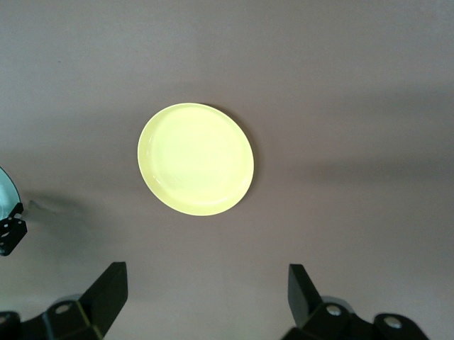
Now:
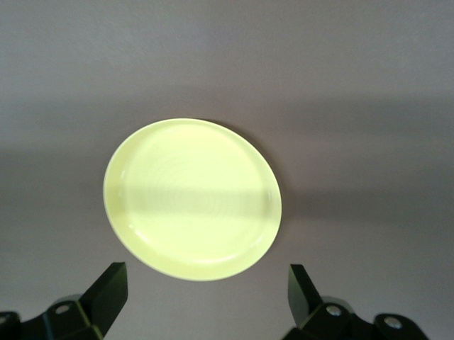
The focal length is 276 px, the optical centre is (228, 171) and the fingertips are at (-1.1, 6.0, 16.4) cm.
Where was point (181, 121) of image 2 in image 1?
[182, 105]
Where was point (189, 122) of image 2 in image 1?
[188, 106]
